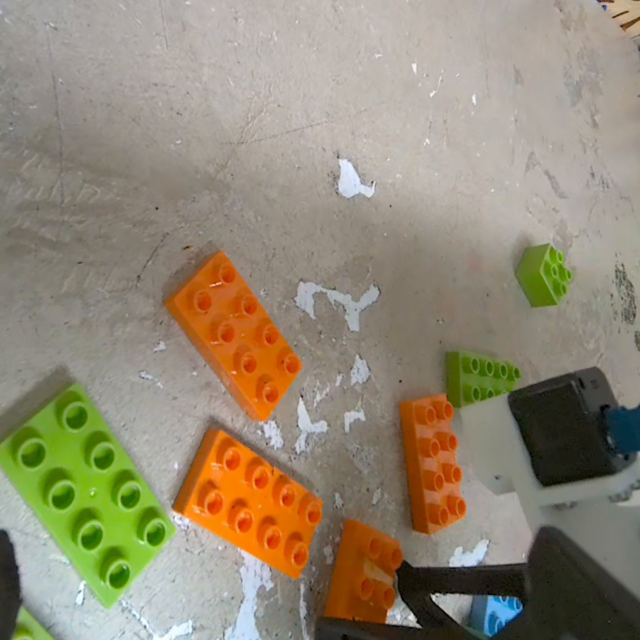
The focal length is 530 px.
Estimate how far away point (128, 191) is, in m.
0.214
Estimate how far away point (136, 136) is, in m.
0.220
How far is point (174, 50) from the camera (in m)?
0.239
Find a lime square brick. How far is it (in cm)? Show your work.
Pixel: (59, 456)
Edge pixels: (33, 415), (144, 568)
Size in pixels = sqrt((144 - 33)^2 + (568 - 415)^2) = 189 px
Physical size: about 6.3 cm
Distance from the camera = focal length * physical size / size in pixels = 530 * 6.3 / 189 = 17.7 cm
